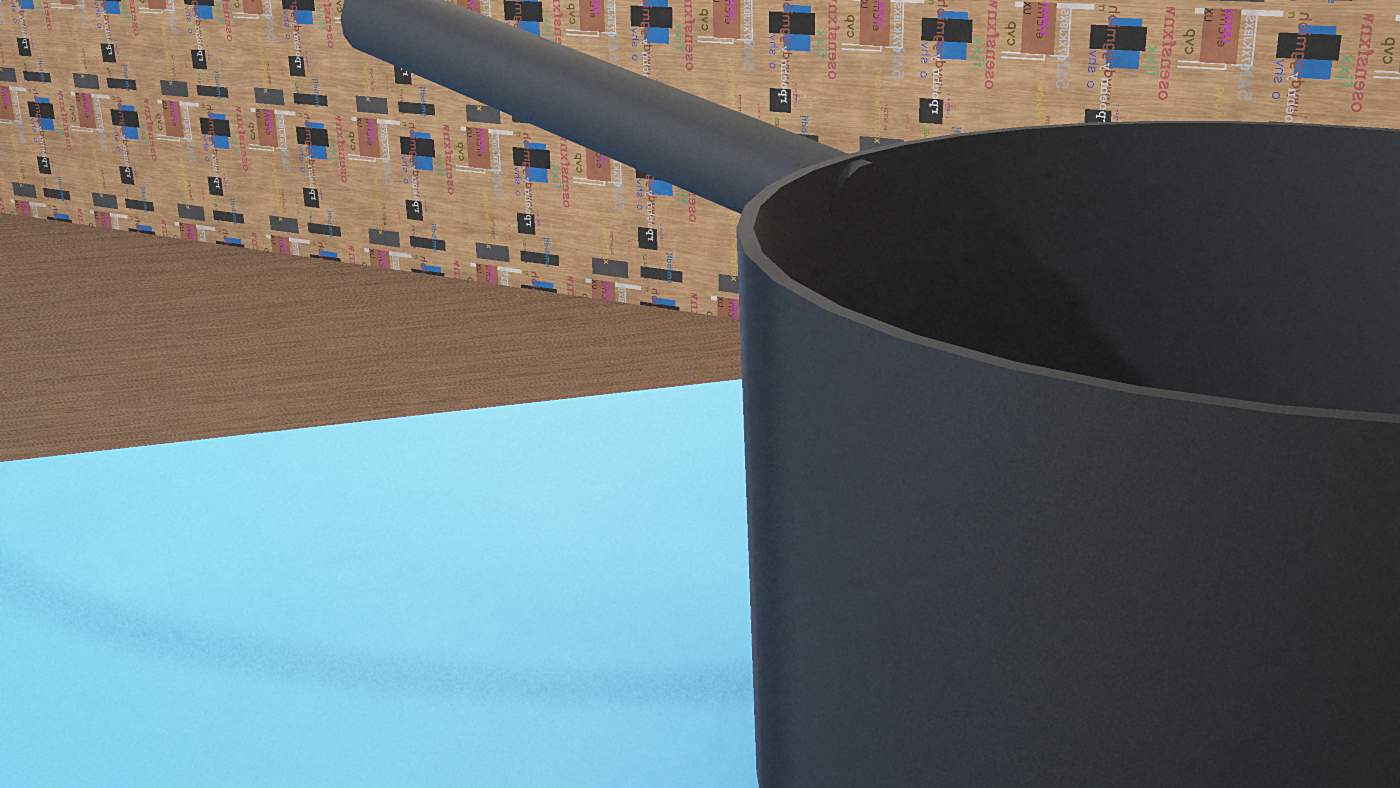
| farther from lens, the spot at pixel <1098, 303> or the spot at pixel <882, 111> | The spot at pixel <882, 111> |
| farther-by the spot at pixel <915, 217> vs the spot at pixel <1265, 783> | 14.7 centimeters |
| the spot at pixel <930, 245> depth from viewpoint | 35.5 centimeters |
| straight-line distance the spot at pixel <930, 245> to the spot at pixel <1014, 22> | 231.4 centimeters |
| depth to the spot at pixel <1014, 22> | 254.4 centimeters |
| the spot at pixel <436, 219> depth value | 326.9 centimeters |
